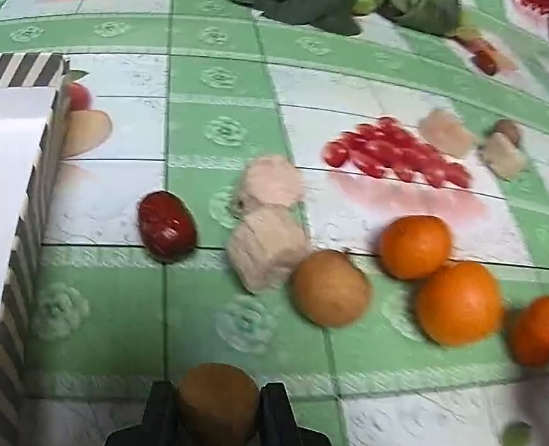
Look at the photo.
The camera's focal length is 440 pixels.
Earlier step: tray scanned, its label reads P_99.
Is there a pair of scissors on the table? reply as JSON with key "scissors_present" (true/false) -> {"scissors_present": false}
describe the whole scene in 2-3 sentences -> A tabletop with a green and white patterned cloth has food items scattered across it, including orange citrus-like fruits, a wrinkled dark red one, round brown ones, pale lumps and a cluster of shiny red pieces. Part of a light tray with striped sides shows at the left edge, and some leafy greens are at the top. Dark gripper fingers at the bottom are around a round brown item.
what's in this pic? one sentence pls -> Small fruits and other food pieces are spread out on a green and white patterned tablecloth, with a striped-edged tray at the left and a dark gripper at the bottom.
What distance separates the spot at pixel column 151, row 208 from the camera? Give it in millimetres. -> I'd estimate 154 millimeters.
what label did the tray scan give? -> P_99
